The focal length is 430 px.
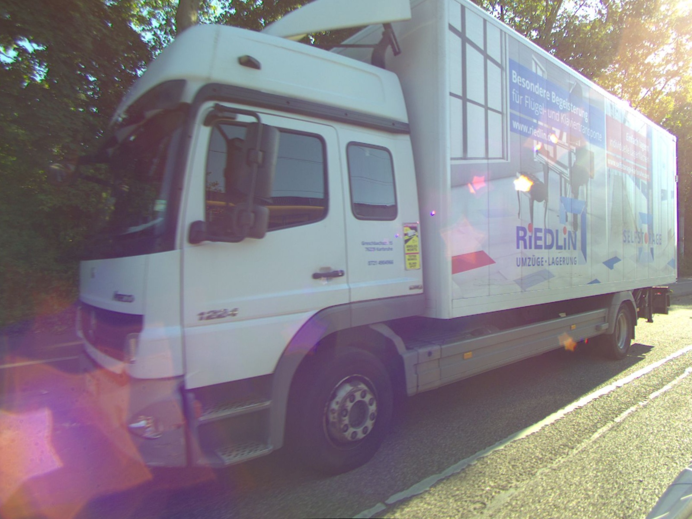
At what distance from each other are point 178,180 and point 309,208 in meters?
0.86

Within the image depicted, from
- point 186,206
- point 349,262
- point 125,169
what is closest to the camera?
point 186,206

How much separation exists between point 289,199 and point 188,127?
711 mm

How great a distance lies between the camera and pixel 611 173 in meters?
5.91

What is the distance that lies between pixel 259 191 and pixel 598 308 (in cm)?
531

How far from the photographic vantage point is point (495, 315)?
5448 millimetres

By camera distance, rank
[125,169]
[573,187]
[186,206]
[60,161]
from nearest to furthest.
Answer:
[186,206] < [60,161] < [125,169] < [573,187]

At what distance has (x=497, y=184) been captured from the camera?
13.3ft

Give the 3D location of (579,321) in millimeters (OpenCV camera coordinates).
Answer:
(2994, 771, 5451)

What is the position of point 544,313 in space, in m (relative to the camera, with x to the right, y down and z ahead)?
(2.99, 0.78, 6.41)

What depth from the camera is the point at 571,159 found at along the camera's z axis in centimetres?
503

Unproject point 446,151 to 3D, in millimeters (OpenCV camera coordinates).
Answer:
(848, -875, 3581)

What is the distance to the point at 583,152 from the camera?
5208 mm

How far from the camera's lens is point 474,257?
379cm

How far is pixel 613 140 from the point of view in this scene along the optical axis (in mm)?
5934

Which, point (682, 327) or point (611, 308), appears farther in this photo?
point (682, 327)

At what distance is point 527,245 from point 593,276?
175cm

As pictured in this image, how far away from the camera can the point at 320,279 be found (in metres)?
2.93

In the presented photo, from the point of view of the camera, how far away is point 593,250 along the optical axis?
18.0ft

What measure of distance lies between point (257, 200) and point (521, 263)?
2881 mm

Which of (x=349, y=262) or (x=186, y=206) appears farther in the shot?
(x=349, y=262)

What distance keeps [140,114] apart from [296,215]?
45.9 inches

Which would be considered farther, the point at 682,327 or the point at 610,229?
the point at 682,327
